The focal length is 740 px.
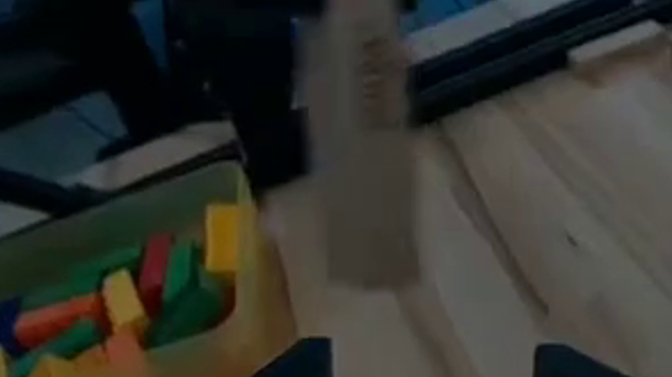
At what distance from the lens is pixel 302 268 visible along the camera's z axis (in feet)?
1.762

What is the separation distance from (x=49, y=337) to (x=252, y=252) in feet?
0.518

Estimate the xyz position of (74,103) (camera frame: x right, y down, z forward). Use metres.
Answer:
(-0.331, -0.106, 0.968)

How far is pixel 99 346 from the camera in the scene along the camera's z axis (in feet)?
1.638

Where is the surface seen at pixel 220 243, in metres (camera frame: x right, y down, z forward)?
(-0.079, 0.038, 0.514)

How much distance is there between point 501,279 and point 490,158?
0.136m

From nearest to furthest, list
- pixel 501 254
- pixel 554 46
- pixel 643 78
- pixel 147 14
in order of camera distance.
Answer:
pixel 501 254 → pixel 643 78 → pixel 554 46 → pixel 147 14

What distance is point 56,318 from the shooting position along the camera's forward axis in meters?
0.525

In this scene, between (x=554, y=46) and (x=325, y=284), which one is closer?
(x=325, y=284)

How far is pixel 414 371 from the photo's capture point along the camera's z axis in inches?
16.61

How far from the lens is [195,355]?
0.418 m

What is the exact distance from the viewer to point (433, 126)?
0.634m

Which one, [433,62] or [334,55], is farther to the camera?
[433,62]

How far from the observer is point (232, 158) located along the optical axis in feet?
2.223

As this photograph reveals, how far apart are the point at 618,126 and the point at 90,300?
1.320 feet

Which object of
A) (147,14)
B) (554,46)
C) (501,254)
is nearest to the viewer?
(501,254)

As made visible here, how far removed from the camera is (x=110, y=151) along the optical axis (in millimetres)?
948

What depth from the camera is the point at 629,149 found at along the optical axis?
516 millimetres

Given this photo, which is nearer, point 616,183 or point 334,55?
point 334,55

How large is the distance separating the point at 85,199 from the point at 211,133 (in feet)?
0.565

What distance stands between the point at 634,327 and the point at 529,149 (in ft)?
0.645

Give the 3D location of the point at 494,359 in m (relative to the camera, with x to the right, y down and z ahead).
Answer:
(0.089, 0.096, 0.408)

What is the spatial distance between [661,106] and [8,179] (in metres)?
0.508
